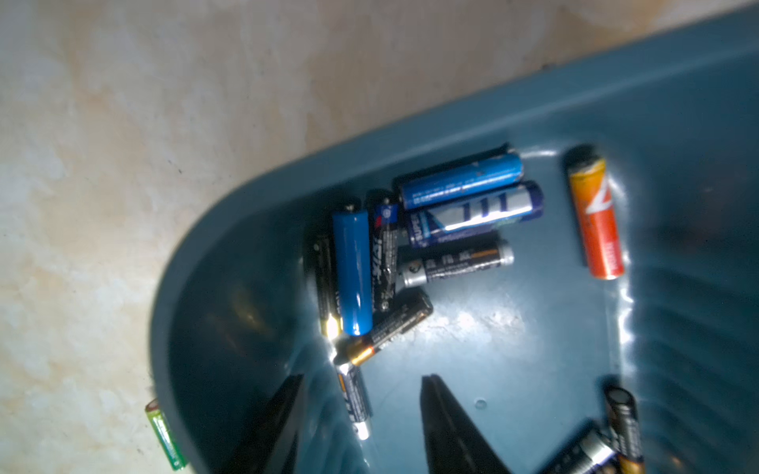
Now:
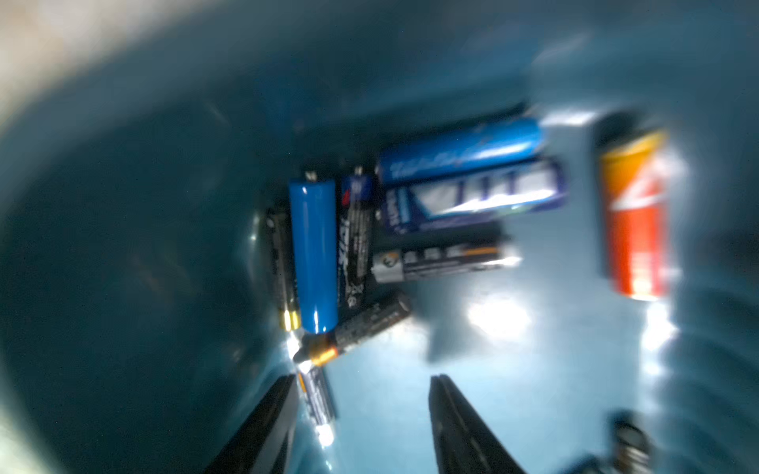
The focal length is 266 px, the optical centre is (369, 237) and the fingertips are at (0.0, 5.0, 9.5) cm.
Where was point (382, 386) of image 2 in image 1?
[410, 379]
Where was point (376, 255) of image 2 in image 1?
[403, 265]
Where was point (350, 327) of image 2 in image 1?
[383, 327]
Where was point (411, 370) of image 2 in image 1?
[435, 361]
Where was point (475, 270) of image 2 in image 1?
[482, 269]
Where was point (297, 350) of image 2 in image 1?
[337, 353]
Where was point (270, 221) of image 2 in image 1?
[316, 246]
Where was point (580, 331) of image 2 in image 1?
[566, 311]
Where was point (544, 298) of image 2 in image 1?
[536, 287]
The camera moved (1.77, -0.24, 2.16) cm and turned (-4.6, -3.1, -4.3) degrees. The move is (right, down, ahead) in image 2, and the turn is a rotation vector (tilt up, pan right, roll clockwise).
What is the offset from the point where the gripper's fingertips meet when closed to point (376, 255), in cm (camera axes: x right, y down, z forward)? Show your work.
Match in image 1: (403, 265)
Lens distortion: small
Corrected for the turn = (403, 265) rotated by (4.6, 3.1, 4.3) degrees = (416, 247)
Parallax in x = 416 - 376 = 40 px
Pixels from centre = 416 - 369 = 47 px
Depth = (focal length * move right - pixels from centre * move ahead) / parallax = (266 * 1.77 - 47 * 2.16) / 40 = (470.82 - 101.52) / 40 = 369.3 / 40 = 9.2 cm
Right of the camera = (x - centre x) * depth / focal length = (376 - 369) * 9.2 / 266 = 0.2 cm
Down from the camera = (y - centre y) * depth / focal length = (255 - 237) * 9.2 / 266 = 0.6 cm
From the fingertips = (right, down, depth) - fingertips = (0.2, 0.6, 9.2) - (0.0, 5.0, 9.5) = (0.2, -4.4, -0.3) cm
Between the fingers? no
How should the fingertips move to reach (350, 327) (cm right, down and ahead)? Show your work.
Match in image 1: (383, 327)
Lens distortion: small
Corrected for the turn = (383, 327) rotated by (4.6, 3.1, 4.3) degrees = (391, 305)
Parallax in x = 391 - 350 = 41 px
Pixels from centre = 391 - 369 = 22 px
Depth = (focal length * move right - pixels from centre * move ahead) / parallax = (266 * 1.77 - 22 * 2.16) / 41 = (470.82 - 47.52) / 41 = 423.3 / 41 = 10.3 cm
Right of the camera: about -0.8 cm
Down from the camera: about 3.2 cm
From the fingertips = (right, down, depth) - fingertips = (-0.8, 3.2, 10.3) - (0.0, 5.0, 9.5) = (-0.8, -1.8, 0.8) cm
Between the fingers? no
